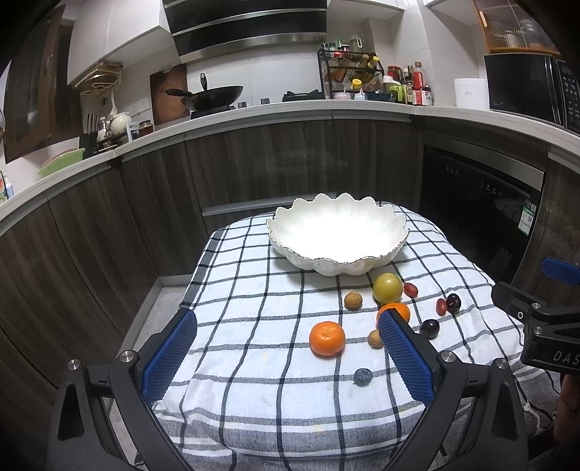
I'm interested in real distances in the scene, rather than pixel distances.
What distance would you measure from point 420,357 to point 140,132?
5.253 feet

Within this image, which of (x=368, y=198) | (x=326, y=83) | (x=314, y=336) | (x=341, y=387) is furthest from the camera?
(x=326, y=83)

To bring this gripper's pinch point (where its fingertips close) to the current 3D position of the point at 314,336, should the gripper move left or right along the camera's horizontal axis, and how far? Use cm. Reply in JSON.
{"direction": "right", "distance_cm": 3.2}

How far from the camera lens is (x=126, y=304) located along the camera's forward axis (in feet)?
2.572

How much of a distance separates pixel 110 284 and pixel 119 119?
3.393 ft

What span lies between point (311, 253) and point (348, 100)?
63.2 centimetres

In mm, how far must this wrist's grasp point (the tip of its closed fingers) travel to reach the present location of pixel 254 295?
246

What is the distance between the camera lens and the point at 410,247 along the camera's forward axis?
429mm

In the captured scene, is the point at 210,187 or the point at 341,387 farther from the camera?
the point at 210,187

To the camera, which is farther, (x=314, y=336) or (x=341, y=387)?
(x=314, y=336)

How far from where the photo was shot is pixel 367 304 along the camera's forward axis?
321mm

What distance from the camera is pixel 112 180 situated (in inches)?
28.74

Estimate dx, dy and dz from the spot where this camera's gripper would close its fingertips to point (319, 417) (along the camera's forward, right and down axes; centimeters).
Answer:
(5.2, 3.4, 14.5)

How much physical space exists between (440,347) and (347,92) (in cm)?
112.3

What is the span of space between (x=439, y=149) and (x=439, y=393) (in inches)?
36.12

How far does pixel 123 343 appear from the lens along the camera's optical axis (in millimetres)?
703

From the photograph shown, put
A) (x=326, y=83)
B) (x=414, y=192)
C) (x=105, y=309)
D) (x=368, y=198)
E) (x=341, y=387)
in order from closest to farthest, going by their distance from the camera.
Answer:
1. (x=341, y=387)
2. (x=368, y=198)
3. (x=105, y=309)
4. (x=414, y=192)
5. (x=326, y=83)

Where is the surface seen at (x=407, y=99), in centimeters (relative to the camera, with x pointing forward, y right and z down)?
(81.2, 60.1, -73.4)

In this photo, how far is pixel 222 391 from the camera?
8.56 inches

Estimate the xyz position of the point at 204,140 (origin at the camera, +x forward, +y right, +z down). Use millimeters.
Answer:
(762, -325, -417)

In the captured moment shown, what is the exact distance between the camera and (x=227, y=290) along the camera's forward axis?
15.02 inches

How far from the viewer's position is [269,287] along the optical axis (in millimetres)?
383

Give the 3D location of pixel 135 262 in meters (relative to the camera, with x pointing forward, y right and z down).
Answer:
(0.902, -0.735, 0.074)

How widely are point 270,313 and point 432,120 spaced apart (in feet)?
2.953

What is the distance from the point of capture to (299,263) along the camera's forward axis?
1.214ft

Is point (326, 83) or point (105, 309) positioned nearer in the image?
point (105, 309)

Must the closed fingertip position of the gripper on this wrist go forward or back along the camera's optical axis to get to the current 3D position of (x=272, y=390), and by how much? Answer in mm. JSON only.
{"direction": "forward", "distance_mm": 88}
